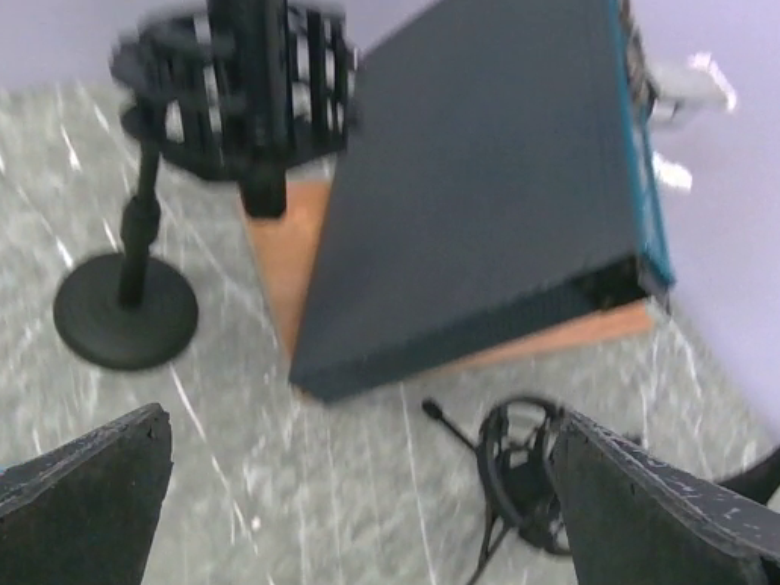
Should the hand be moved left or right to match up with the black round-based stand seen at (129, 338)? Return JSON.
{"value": "left"}

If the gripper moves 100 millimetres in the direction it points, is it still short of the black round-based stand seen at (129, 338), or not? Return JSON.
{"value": true}

